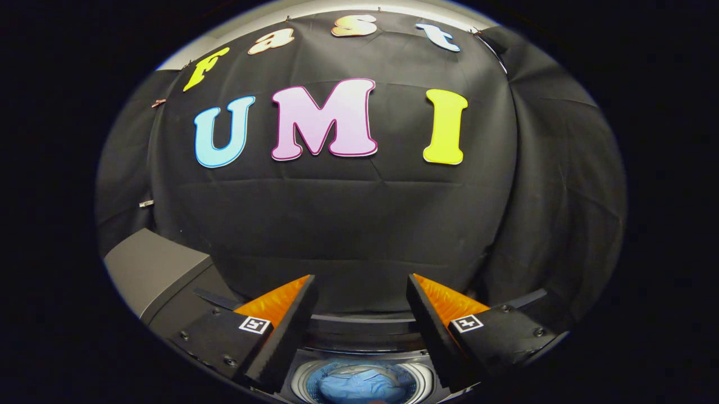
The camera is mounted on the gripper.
Let me know the depth of the point at x=443, y=127. Report lengths in millimeters.
Roughly 460 millimetres.
I need to know which of the point at x=310, y=240 and the point at x=382, y=75 is farther from the camera.
That's the point at x=310, y=240.
What distance is there between the point at x=444, y=183 and the point at x=443, y=127 in millimeters?
approx 201 millimetres
Please tell me the depth of the point at x=318, y=220 as seen from the camera. Report lengths in millimeters.
563 millimetres.
Camera distance of the point at x=336, y=224 in millimeters?
Depth: 566 millimetres.
